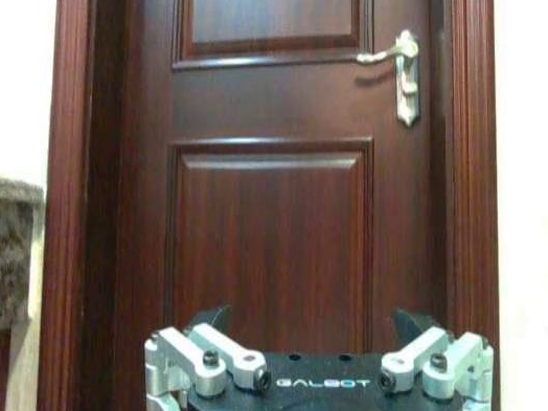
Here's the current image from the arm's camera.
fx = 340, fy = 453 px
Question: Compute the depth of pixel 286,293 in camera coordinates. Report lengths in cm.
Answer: 70.0 centimeters or so.

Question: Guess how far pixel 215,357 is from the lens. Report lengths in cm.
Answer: Roughly 14.2 centimeters from the viewpoint.

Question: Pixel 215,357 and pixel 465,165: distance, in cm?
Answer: About 52.9 centimeters apart.

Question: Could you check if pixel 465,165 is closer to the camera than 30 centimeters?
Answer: Nope.

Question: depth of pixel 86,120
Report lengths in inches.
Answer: It's roughly 27.3 inches from the lens.

